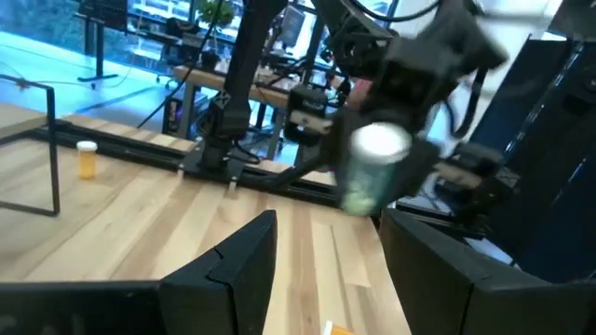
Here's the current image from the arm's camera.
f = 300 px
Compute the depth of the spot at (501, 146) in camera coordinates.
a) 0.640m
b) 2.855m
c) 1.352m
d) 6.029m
b
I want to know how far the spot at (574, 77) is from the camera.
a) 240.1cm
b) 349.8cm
a
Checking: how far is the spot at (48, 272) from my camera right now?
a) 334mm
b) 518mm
a
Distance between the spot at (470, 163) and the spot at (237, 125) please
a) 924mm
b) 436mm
b
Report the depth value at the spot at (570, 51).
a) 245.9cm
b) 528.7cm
a
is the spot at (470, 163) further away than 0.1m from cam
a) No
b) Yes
b
